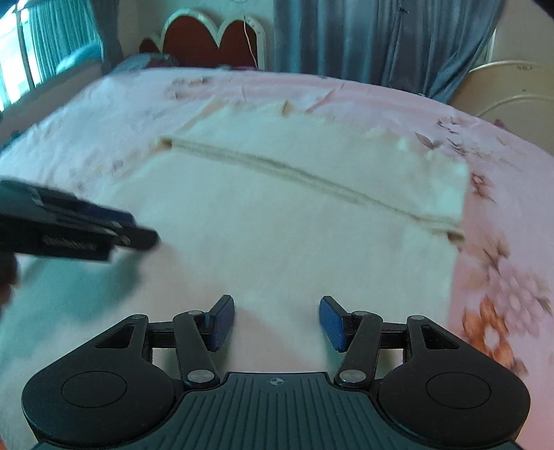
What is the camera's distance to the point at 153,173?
26.8 cm

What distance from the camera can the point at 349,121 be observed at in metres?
0.354

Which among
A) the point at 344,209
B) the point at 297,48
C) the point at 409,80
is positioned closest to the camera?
the point at 344,209

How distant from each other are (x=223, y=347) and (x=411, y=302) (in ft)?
0.413

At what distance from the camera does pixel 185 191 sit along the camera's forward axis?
0.794 ft

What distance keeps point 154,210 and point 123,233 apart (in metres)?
0.070

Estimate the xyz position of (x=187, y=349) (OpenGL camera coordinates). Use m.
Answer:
(-0.027, -0.033, -0.069)

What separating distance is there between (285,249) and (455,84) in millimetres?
1533

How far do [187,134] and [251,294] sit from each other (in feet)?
0.870

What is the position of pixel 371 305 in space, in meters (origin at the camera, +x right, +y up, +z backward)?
(0.061, -0.043, -0.157)

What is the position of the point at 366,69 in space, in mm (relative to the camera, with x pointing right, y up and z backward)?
(521, 999, -1206)

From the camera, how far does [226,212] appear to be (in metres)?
0.219

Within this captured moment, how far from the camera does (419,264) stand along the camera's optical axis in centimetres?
17.5

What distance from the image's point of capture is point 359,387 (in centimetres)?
5.4

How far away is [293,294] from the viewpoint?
0.165m

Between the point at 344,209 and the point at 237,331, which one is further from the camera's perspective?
the point at 344,209

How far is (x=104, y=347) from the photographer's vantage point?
0.215 feet

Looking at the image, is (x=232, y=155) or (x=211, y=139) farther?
(x=211, y=139)

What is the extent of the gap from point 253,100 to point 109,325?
0.424 meters

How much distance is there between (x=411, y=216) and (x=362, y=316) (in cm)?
15.1

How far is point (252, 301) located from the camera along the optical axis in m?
0.163

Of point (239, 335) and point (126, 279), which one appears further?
point (126, 279)

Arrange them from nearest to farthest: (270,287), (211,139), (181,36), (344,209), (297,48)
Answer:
(270,287)
(344,209)
(211,139)
(297,48)
(181,36)
